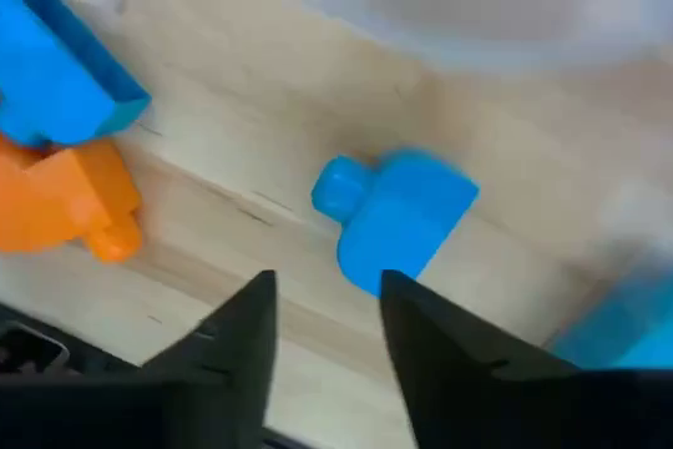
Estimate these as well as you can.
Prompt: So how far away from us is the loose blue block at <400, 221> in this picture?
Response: 16.7 cm

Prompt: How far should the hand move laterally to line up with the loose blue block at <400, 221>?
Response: right by 3.0 cm

